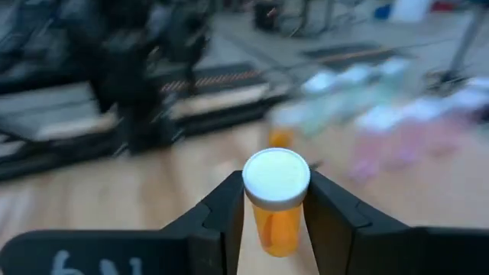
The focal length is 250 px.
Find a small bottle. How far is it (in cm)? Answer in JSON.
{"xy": [376, 123], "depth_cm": 20.2}
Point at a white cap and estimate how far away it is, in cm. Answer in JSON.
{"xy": [276, 170], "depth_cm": 9.3}
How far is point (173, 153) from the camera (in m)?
0.488
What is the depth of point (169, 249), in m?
0.035
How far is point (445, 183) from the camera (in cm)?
22.6
